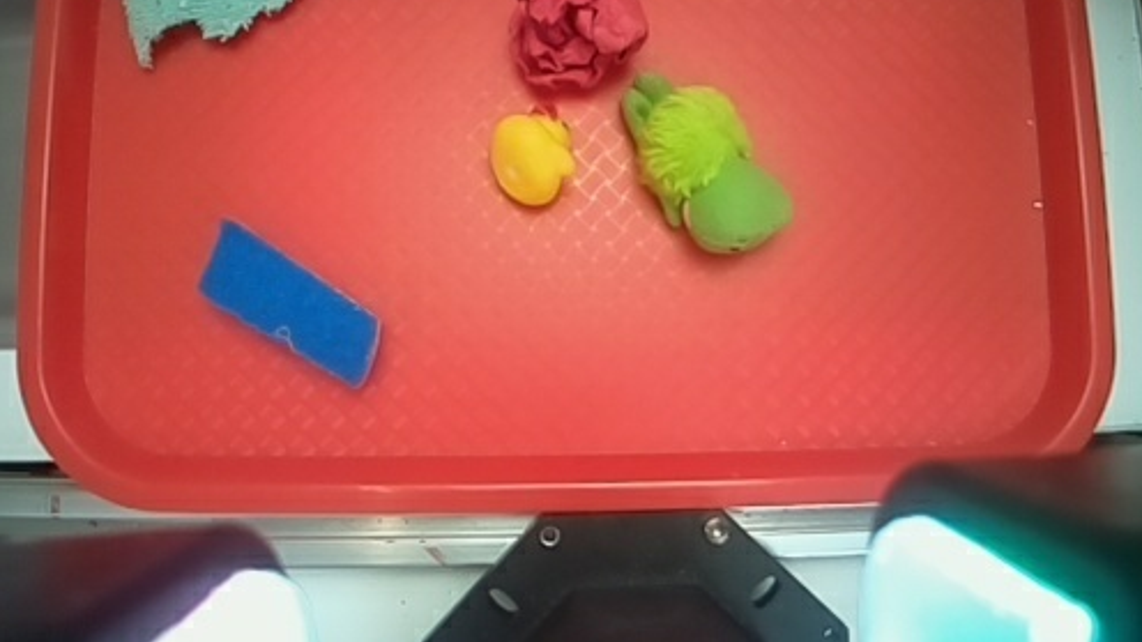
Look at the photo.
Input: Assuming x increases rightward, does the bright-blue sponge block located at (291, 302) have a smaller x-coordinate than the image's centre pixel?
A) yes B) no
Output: A
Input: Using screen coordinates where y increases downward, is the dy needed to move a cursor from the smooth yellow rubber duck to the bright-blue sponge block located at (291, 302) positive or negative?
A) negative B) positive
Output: B
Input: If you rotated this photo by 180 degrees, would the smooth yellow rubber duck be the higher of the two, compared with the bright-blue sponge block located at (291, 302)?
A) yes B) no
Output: B
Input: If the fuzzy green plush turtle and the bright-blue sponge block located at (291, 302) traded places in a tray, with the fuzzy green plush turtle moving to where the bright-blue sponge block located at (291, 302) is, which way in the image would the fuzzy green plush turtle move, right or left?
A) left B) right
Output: A
